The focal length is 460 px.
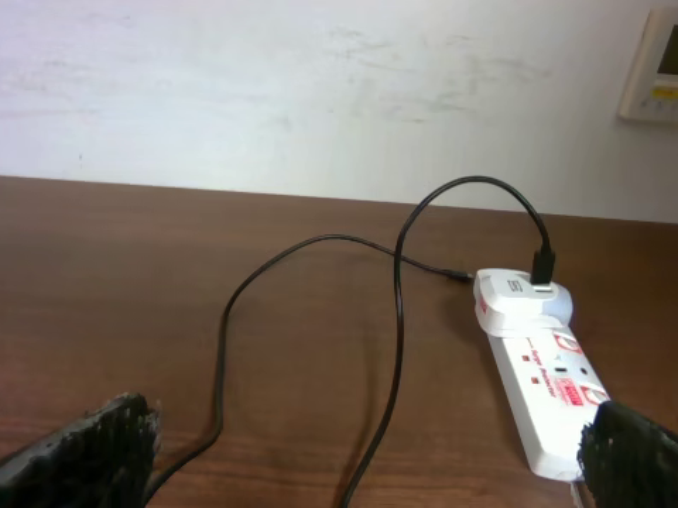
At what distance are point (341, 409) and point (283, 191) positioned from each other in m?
0.374

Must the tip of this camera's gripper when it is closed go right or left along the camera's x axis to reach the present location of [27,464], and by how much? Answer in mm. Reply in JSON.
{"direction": "left", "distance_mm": 51}

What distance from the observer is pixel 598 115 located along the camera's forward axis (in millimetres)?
553

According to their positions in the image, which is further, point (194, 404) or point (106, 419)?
point (194, 404)

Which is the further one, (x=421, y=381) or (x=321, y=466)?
(x=421, y=381)

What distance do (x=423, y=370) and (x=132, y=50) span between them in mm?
489

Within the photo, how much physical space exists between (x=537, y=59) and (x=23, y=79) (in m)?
0.614

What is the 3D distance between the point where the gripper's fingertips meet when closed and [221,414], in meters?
0.240

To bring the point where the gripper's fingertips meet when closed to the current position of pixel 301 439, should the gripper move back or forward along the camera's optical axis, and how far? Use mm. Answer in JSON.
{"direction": "forward", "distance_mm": 197}

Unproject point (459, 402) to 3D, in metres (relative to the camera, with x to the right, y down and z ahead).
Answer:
(0.087, 0.106, 0.321)

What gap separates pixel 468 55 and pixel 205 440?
48.6 centimetres

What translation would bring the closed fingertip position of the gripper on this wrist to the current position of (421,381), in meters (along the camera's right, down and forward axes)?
(0.055, 0.061, 0.244)

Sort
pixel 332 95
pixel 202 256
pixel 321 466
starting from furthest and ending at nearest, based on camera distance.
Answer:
pixel 332 95, pixel 202 256, pixel 321 466

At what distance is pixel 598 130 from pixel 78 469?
644 mm

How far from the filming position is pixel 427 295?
1.435 feet

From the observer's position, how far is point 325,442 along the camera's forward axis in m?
0.291

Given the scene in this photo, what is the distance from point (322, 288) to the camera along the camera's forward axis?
0.440 metres

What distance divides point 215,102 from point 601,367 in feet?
1.661

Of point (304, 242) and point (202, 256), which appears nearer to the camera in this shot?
point (202, 256)

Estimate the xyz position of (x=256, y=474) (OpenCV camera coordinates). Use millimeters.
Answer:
(-47, 129, 270)

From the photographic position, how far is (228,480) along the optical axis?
0.878ft

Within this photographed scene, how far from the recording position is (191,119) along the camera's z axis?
1.920 ft

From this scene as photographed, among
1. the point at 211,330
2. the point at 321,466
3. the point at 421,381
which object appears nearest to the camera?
the point at 321,466

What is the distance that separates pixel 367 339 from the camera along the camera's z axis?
37.8 centimetres

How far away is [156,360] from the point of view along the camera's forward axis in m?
0.350

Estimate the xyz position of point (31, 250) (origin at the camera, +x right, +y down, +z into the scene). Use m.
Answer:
(-0.304, -0.004, 0.477)

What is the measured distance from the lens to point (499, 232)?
0.561 m
